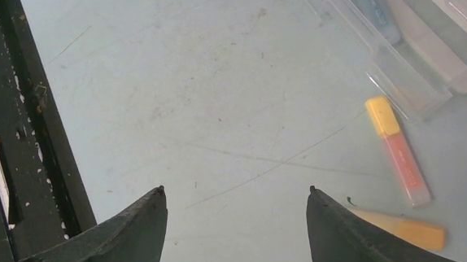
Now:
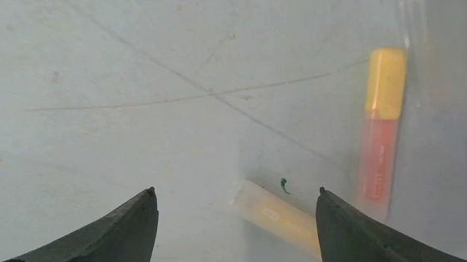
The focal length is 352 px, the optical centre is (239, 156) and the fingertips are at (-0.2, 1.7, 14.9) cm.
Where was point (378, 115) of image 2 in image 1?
[387, 134]
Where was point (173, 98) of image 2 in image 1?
[262, 173]
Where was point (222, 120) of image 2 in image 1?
[295, 175]
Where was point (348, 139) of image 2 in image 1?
[377, 158]
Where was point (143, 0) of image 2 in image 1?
[229, 128]
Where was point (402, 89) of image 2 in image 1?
[392, 114]
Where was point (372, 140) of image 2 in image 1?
[391, 150]
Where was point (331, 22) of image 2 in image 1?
[333, 98]
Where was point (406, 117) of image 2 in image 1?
[408, 130]
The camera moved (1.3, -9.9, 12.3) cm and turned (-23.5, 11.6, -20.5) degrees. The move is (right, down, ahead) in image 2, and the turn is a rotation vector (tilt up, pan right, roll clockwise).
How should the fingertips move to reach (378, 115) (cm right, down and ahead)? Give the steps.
In image 1: (387, 134)
Lens distortion: small
Corrected for the turn = (387, 134) rotated by (23.5, -11.6, 20.5) degrees = (342, 31)
Shift in y = 31 - 115 = -84 px
Pixels from centre = 31 - 156 = -125 px
Depth = (focal length * move down - pixels from centre * move ahead) / shift = (352 * (-9.9) - (-125) * 12.3) / (-84) = (-3484.8 - (-1537.5)) / (-84) = -1947.3 / (-84) = 23.2 cm
Right of the camera = (x - centre x) * depth / focal length = (378 - 239) * 23.2 / 352 = 9.2 cm
Down from the camera = (y - centre y) * depth / focal length = (115 - 156) * 23.2 / 352 = -2.7 cm
From the fingertips = (right, down, depth) - fingertips = (9.2, -2.7, 23.2) - (-0.2, 1.7, 14.9) = (9.4, -4.4, 8.3) cm
Is that point where the fingertips would close? no
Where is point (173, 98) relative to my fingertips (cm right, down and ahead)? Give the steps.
In image 1: (262, 173)
Lens distortion: small
Corrected for the turn = (262, 173) rotated by (23.5, -11.6, 20.5) degrees = (209, 19)
Shift in y = 19 - 98 = -79 px
Pixels from centre = 19 - 156 = -137 px
Depth = (focal length * move down - pixels from centre * move ahead) / shift = (352 * (-9.9) - (-137) * 12.3) / (-79) = (-3484.8 - (-1685.1)) / (-79) = -1799.7 / (-79) = 22.8 cm
Right of the camera = (x - centre x) * depth / focal length = (173 - 239) * 22.8 / 352 = -4.3 cm
Down from the camera = (y - centre y) * depth / focal length = (98 - 156) * 22.8 / 352 = -3.8 cm
From the fingertips = (right, down, depth) - fingertips = (-4.3, -3.8, 22.8) - (-0.2, 1.7, 14.9) = (-4.1, -5.5, 7.9) cm
Is that point where the fingertips would close? no
